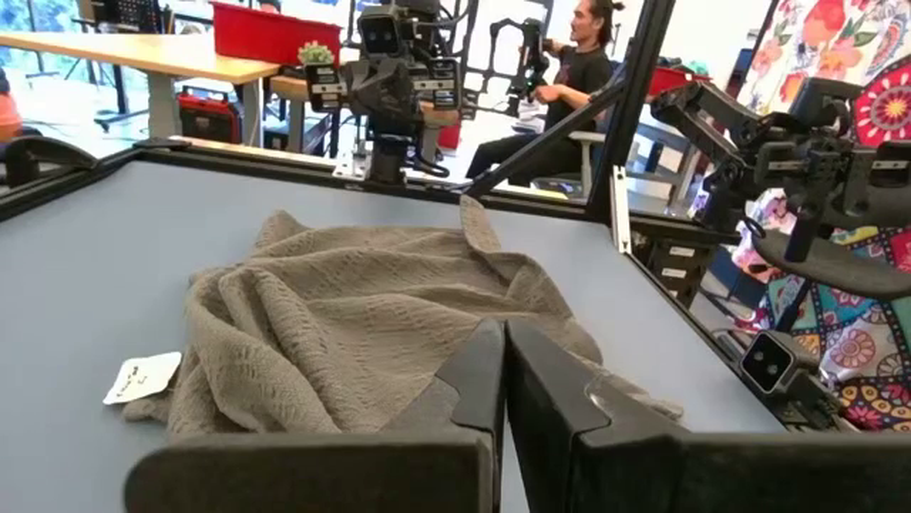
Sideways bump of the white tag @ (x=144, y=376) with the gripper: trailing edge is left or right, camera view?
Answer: right
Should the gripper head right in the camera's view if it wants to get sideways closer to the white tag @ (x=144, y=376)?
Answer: no
